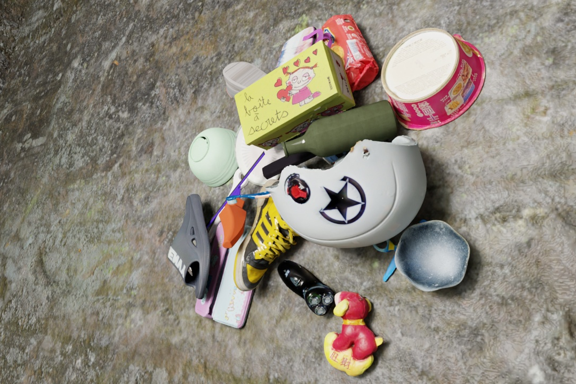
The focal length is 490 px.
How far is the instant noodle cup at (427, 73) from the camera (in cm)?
86.3
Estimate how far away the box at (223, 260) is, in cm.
105.8
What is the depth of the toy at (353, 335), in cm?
82.0
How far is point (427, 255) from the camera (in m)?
0.738
